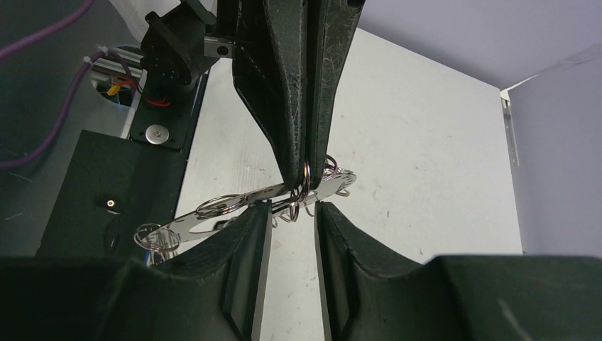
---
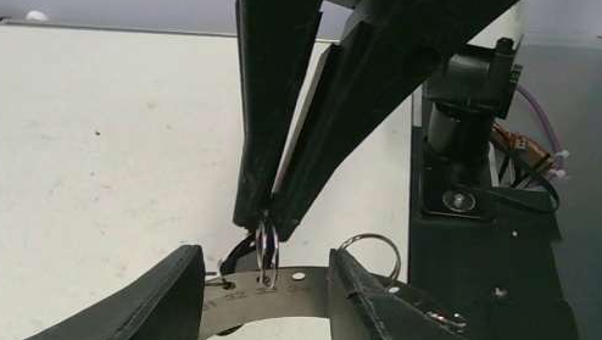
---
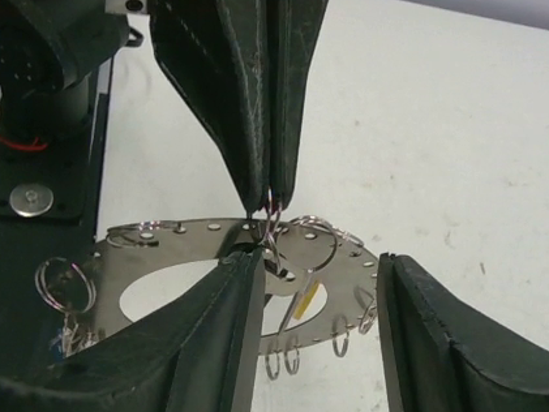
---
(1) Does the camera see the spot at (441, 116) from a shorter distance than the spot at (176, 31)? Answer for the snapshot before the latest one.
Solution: Yes
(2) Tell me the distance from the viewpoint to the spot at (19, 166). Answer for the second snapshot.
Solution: It's 0.581 metres away.
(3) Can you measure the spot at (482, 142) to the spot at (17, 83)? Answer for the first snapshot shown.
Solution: The distance is about 0.842 metres.
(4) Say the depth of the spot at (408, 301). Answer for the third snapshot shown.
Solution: It's about 0.107 metres away.
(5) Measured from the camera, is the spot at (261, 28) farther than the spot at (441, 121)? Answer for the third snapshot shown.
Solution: No
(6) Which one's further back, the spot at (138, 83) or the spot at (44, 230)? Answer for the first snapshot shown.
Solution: the spot at (138, 83)
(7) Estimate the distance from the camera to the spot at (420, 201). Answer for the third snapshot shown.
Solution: 0.554 metres.
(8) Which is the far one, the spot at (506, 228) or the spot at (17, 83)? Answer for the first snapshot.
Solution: The spot at (506, 228) is further.
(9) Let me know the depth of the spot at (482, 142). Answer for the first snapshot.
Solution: Roughly 0.706 metres from the viewpoint.
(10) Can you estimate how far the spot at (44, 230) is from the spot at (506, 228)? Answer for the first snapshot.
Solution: roughly 0.801 metres
